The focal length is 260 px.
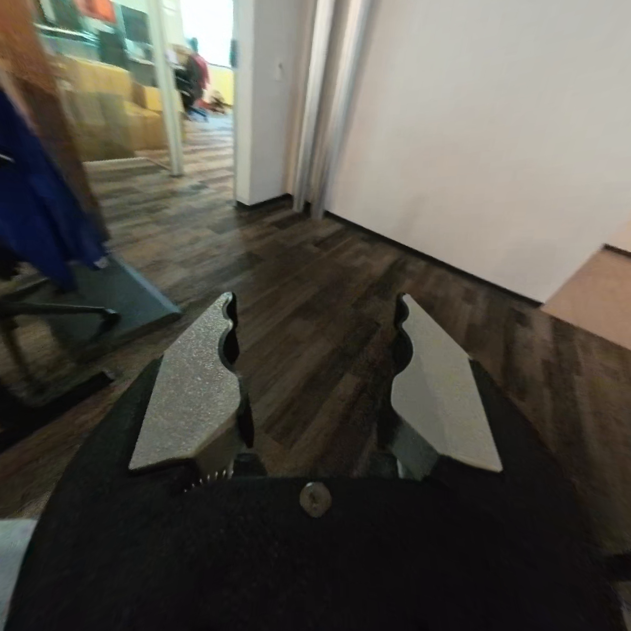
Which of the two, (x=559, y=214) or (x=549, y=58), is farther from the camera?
(x=559, y=214)

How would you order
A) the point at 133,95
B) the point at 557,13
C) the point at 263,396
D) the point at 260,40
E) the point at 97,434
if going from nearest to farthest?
1. the point at 97,434
2. the point at 263,396
3. the point at 557,13
4. the point at 260,40
5. the point at 133,95

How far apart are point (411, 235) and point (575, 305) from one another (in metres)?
1.62

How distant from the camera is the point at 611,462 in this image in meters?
1.32

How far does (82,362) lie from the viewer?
119.7cm

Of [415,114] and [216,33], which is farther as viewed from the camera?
[216,33]

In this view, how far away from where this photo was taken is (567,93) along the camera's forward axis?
1607 millimetres

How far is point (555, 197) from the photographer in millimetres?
1860

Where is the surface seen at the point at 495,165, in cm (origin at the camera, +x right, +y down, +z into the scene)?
(132.2, -110.5, 194.6)

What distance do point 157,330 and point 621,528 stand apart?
7.494 feet

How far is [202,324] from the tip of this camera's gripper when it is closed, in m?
0.07

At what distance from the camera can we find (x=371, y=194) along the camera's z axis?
8.301ft

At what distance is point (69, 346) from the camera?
1.22 m

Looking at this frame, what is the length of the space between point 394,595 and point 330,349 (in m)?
1.50

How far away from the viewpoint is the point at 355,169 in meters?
2.49

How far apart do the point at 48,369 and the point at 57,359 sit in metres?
0.05

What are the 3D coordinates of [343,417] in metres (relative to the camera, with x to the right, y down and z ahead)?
(0.132, 0.479, 1.240)

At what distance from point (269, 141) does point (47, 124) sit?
5.028 ft

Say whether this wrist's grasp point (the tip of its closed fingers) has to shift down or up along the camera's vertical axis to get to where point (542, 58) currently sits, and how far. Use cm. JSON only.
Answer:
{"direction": "up", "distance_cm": 153.0}

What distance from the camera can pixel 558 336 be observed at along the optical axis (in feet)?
6.67

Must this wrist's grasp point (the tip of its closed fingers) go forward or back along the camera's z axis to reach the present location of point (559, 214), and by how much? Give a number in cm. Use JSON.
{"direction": "forward", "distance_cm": 173.8}

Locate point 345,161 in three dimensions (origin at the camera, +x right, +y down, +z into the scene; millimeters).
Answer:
(287, -1453, 2503)

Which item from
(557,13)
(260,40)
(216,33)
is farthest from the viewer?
(216,33)

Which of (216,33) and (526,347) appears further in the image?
(216,33)

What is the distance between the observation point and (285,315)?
1664mm

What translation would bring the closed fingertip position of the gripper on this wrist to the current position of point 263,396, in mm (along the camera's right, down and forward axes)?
(-247, 395, 1092)

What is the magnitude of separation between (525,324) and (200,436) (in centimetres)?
260.4
